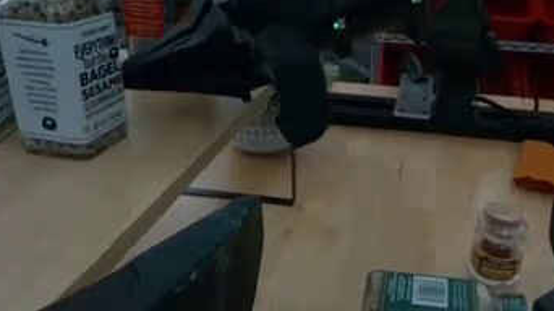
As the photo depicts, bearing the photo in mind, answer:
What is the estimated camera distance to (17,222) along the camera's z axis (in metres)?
0.25

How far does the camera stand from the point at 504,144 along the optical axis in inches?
25.37

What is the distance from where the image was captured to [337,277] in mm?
428

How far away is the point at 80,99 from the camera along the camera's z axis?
0.29 metres

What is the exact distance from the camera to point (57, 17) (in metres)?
0.27

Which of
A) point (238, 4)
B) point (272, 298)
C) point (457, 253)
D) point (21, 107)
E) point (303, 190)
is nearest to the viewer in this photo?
point (21, 107)

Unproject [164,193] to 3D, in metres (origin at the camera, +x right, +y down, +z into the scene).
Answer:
(-0.054, 0.018, 0.271)

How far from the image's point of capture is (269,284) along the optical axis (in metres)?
0.42

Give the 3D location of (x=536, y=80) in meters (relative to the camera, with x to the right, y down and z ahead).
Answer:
(1.026, -0.296, 1.930)

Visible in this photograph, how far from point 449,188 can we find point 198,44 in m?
0.34

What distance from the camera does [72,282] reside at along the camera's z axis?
212mm

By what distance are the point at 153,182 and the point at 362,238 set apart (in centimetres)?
24.8

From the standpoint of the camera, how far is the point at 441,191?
54.5 cm

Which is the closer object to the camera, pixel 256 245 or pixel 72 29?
pixel 256 245

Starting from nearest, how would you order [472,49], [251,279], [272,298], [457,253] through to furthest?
[251,279]
[272,298]
[457,253]
[472,49]

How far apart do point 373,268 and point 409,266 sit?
0.03 m

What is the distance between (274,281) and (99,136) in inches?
7.48

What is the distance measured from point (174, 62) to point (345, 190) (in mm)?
281

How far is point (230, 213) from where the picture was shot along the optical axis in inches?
3.89

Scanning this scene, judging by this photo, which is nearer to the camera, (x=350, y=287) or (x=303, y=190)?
(x=350, y=287)

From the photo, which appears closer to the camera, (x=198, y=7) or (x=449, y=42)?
(x=198, y=7)

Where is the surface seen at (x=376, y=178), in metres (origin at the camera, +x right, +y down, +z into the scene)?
(0.111, 0.026, 0.576)

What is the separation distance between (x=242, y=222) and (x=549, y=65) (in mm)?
2126
